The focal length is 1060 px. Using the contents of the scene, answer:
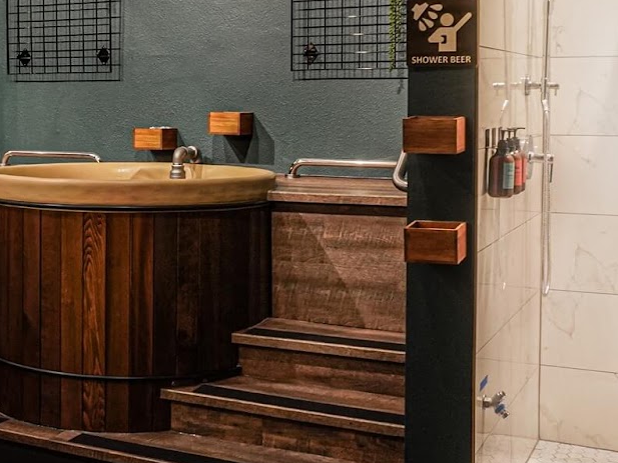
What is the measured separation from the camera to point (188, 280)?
3440mm

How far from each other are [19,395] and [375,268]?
4.13ft

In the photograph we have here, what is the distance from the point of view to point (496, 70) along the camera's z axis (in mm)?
3129

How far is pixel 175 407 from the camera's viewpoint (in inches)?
135

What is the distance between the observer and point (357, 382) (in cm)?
347

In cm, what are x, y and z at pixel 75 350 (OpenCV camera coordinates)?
(-75, 39, 339)

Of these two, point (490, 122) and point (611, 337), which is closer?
point (490, 122)

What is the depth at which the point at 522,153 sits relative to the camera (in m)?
3.37

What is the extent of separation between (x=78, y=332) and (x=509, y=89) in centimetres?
154

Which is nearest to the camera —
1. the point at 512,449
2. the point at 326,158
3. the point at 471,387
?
the point at 471,387

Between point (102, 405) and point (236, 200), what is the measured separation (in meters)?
0.80

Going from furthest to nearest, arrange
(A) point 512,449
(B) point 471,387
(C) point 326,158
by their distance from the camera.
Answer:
(C) point 326,158 > (A) point 512,449 > (B) point 471,387

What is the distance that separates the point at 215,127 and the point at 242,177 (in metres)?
0.84

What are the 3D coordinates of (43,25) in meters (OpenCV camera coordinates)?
(-1.21, -0.94, 4.69)

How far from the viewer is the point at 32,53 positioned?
15.5 feet

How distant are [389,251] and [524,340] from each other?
1.83 feet

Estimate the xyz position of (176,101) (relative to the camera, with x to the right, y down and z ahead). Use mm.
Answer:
(-564, -557, 4504)

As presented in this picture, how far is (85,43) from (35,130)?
1.62ft

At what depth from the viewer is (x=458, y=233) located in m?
2.90

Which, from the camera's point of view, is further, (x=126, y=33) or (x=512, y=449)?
(x=126, y=33)

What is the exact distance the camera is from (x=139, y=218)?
131 inches

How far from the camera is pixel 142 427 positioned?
343cm

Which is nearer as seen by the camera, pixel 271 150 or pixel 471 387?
pixel 471 387
